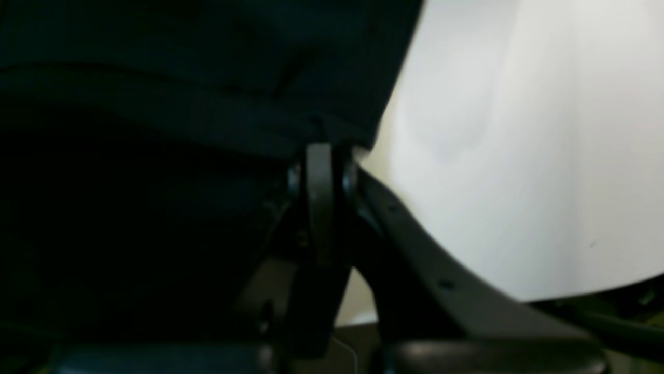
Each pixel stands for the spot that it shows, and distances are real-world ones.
The direct distance between pixel <483, 186> and pixel <74, 81> works out to 22.6 centimeters.
The distance from the camera to pixel <415, 190> is 17.3 centimeters.
The depth at pixel <483, 186> is 18.2 centimeters.
Of pixel <298, 136> and pixel <534, 299>, the camera is closer to pixel <298, 136>.
Of pixel <74, 81> and pixel <552, 170>, the one in front from the camera's view is pixel <74, 81>.
The Euclidean distance from pixel <552, 170> to pixel <534, 299> measures 8.8 centimeters.
